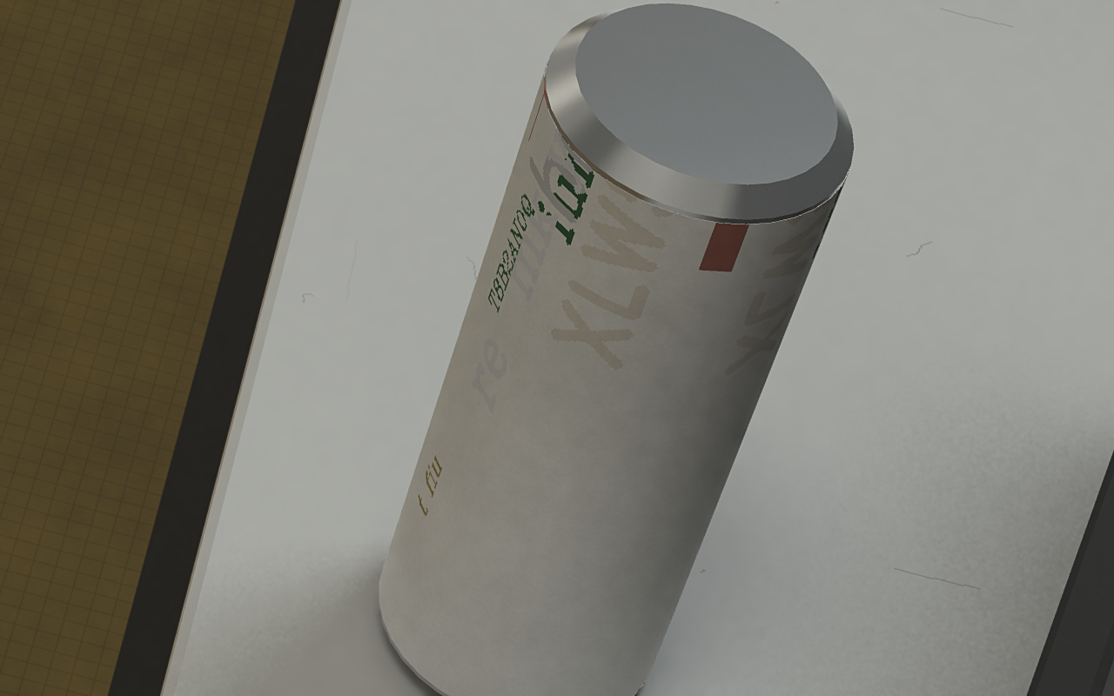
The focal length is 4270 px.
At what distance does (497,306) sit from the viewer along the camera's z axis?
0.722m

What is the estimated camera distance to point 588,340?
27.89 inches

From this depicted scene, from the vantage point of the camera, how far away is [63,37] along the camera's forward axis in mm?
2199

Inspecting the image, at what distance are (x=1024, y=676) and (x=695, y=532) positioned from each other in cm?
9.8

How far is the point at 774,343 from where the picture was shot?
28.44 inches

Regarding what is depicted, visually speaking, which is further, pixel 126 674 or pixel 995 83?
pixel 126 674

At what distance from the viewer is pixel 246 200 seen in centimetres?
127.2

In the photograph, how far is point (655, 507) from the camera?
0.735 meters

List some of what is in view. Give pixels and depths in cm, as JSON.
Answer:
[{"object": "can", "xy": [612, 352], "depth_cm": 70.8}]

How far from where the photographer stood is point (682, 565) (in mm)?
757

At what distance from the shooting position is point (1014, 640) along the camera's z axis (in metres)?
0.824

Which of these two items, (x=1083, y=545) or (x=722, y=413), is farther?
(x=722, y=413)

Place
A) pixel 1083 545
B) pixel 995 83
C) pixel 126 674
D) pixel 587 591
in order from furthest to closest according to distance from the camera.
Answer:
pixel 126 674 → pixel 995 83 → pixel 587 591 → pixel 1083 545

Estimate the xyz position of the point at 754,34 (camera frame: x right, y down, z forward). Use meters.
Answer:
(0.033, -0.053, 0.718)

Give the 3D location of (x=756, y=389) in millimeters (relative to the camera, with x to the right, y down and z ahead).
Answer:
(34, 7, 730)

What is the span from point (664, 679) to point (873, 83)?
197 mm

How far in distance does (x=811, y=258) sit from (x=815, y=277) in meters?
0.175
